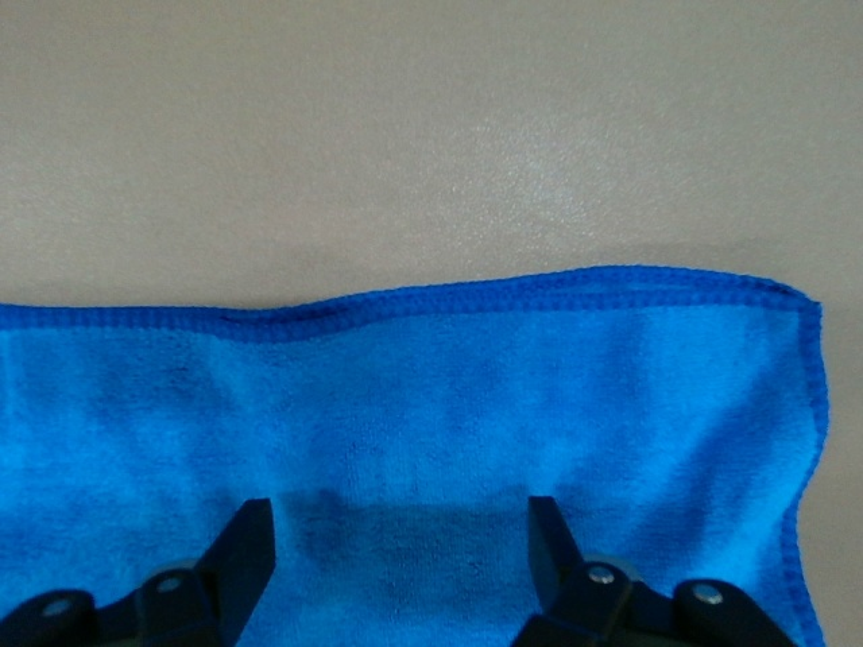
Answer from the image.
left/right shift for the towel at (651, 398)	right: 2.9 inches
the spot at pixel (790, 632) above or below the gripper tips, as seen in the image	below
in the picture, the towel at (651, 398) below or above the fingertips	above
